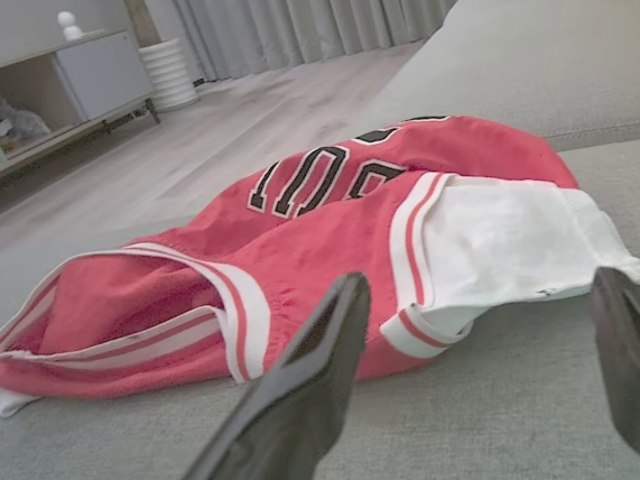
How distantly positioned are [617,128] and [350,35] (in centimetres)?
346.7

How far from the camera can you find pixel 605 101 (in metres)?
0.564

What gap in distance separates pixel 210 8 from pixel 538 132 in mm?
3837

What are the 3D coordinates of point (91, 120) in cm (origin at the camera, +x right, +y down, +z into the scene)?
(-100.9, -54.6, 287.1)

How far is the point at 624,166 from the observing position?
0.349m

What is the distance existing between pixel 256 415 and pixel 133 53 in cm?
333.9

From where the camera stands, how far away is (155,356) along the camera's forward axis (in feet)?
0.987

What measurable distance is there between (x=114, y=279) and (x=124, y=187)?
6.793 feet

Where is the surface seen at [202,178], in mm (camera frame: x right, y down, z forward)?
(-388, -211, 2084)

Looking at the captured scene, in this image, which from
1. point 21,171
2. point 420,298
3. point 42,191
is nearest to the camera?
point 420,298

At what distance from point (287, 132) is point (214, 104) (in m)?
1.162

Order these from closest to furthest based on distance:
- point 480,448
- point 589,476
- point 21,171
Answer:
point 589,476, point 480,448, point 21,171

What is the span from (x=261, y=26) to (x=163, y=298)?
12.920 ft

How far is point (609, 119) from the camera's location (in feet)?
1.794

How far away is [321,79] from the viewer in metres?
3.248

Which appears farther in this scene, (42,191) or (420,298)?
(42,191)

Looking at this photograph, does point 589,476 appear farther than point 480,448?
No

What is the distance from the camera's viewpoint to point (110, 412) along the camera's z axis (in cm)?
29.7

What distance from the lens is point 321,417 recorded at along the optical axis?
86 mm

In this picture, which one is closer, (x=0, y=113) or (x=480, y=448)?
(x=480, y=448)

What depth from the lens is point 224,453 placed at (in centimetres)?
7.4

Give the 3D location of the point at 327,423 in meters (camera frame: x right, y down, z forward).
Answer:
(0.001, 0.028, 0.088)

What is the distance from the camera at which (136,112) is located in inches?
139.99
